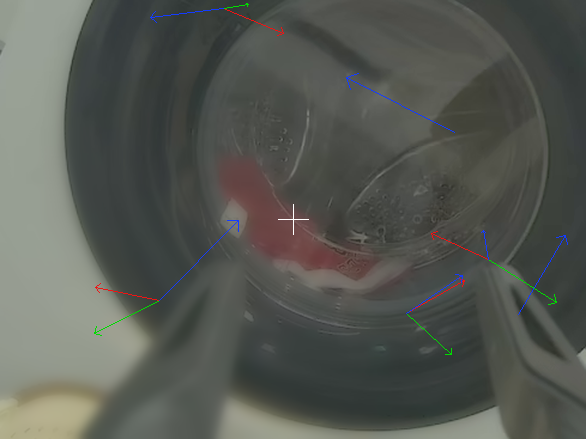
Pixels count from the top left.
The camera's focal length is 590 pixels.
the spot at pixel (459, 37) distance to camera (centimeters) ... 40
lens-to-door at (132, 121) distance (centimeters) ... 42
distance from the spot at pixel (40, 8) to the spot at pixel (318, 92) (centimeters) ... 20
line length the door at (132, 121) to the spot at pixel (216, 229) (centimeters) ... 11
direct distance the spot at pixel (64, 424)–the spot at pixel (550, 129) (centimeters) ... 45
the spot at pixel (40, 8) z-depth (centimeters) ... 42
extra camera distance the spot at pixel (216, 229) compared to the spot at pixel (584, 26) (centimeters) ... 13
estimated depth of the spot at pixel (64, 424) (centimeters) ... 51
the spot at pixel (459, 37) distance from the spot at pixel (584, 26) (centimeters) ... 9
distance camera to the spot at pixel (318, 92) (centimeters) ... 46
